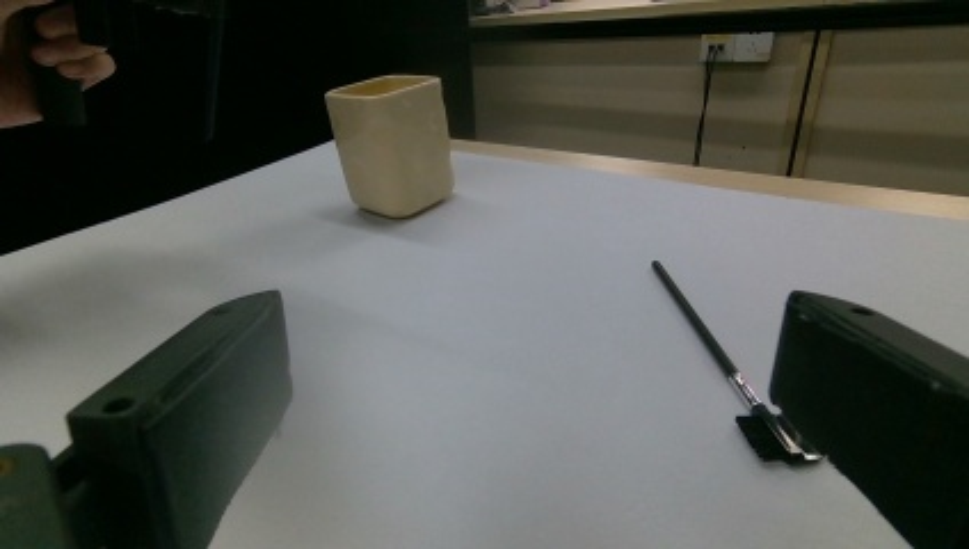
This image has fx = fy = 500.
the cream square cup measured width ... 95 mm
further back: the cream square cup or the black brush ... The cream square cup
straight-line distance the black brush @ (778, 444) to the cream square cup @ (389, 117) ... 341 mm
